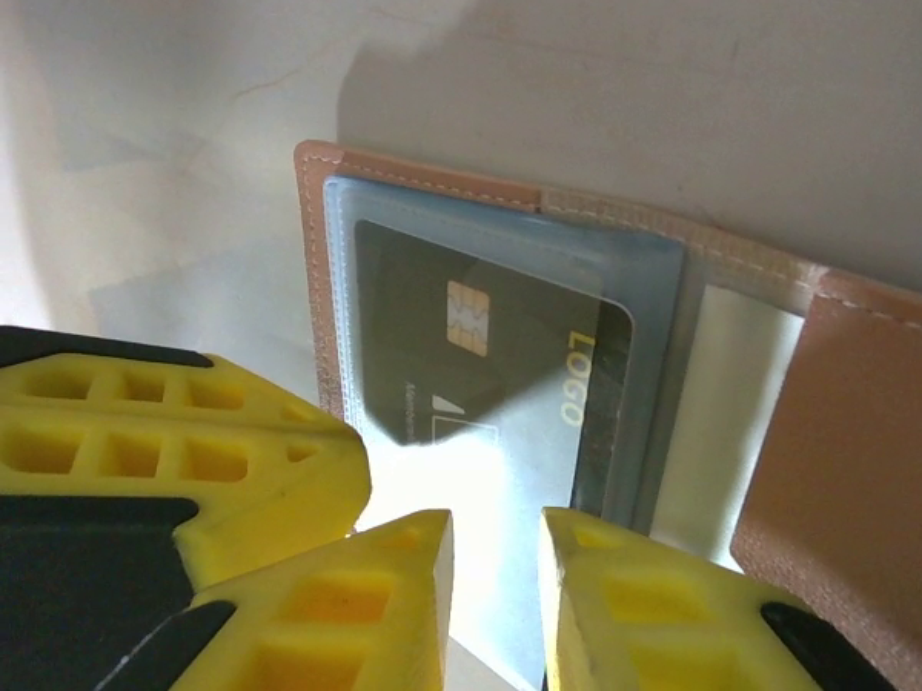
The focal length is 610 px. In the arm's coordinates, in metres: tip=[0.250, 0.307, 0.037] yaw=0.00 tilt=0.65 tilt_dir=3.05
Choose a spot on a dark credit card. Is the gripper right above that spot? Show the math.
Dark credit card: pixel (514, 357)
Spot straight below the gripper: (532, 505)
Error right in the image ≈ -0.003 m
Error up in the image ≈ 0.027 m
Image right, in the arm's axes = (cos(yaw), sin(yaw)) = (cos(0.00), sin(0.00)) = (1.000, 0.000)
Image up, in the arm's axes = (-sin(yaw), cos(yaw)) = (0.000, 1.000)
Move = error right * image right + error up * image up = -0.003 * (1.000, 0.000) + 0.027 * (0.000, 1.000) = (-0.003, 0.027) m
Goal = tip + move = (0.250, 0.307) + (-0.003, 0.027) = (0.247, 0.334) m
Length of the move = sqrt((-0.003)^2 + 0.027^2) = 0.027 m
Lined up (within 0.02 m)? 0.027 >= 0.02, so no
